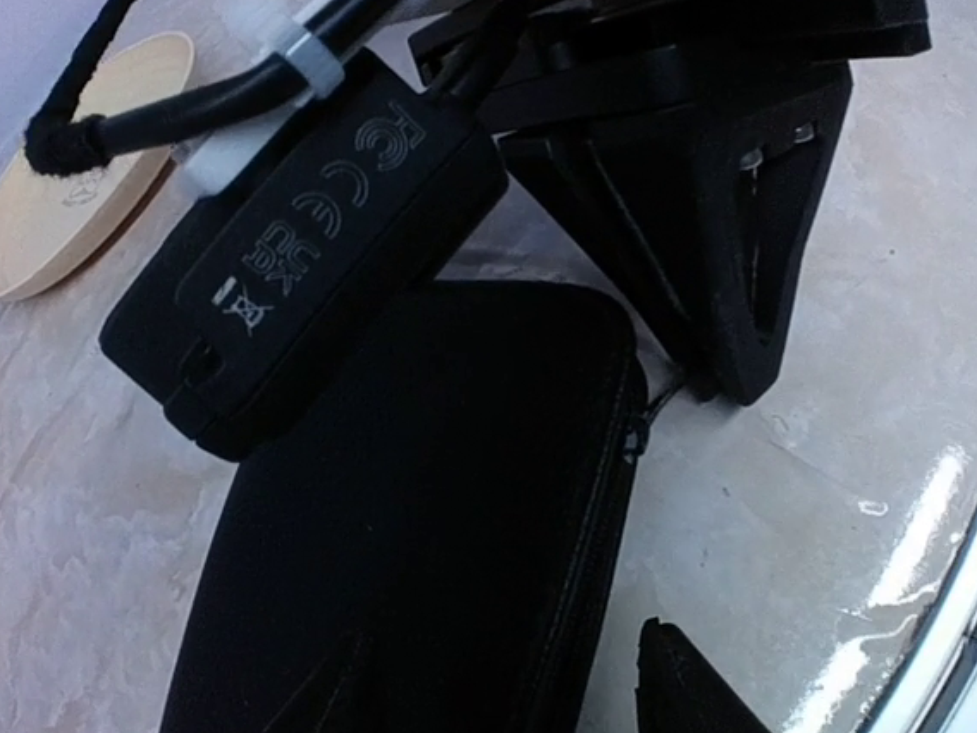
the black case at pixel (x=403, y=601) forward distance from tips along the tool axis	2.5 cm.
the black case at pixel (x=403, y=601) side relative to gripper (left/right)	Left.
